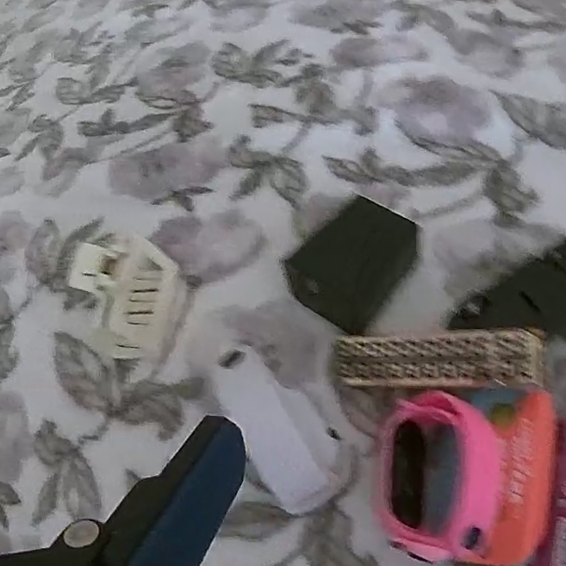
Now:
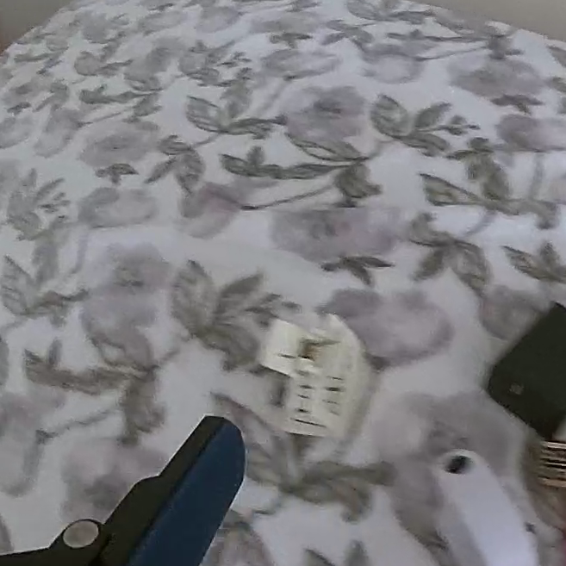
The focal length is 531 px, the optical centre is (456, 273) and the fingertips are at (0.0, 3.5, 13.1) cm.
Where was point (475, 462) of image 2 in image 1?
[248, 356]
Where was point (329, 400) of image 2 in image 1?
[136, 316]
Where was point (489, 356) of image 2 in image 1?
[284, 256]
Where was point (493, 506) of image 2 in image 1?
[265, 404]
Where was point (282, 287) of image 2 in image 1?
[116, 226]
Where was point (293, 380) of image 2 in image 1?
[99, 299]
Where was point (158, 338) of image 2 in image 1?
[15, 291]
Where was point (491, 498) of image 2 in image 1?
[264, 395]
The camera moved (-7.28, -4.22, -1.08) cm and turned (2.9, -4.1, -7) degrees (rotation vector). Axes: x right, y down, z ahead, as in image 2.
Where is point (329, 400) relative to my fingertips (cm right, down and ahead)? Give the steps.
Same point in image 1: (136, 316)
Lens distortion: too large to triangulate
Estimated depth: about 22.0 cm
Right of the camera: about -5.5 cm
Down from the camera: about 5.5 cm
Offset = (right, down, depth) - fingertips = (-5.5, 5.5, 22.0) - (0.0, 3.5, 13.1) = (-5.5, 2.0, 8.9) cm
Would closing now pinch that exact spot? no
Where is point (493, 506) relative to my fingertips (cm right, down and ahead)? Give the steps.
Same point in image 1: (265, 404)
Lens distortion: too large to triangulate
Estimated depth: about 17.7 cm
Right of the camera: about 1.3 cm
Down from the camera: about 8.4 cm
Offset = (right, down, depth) - fingertips = (1.3, 8.4, 17.7) - (0.0, 3.5, 13.1) = (1.3, 4.9, 4.6) cm
Would closing now pinch that exact spot? no
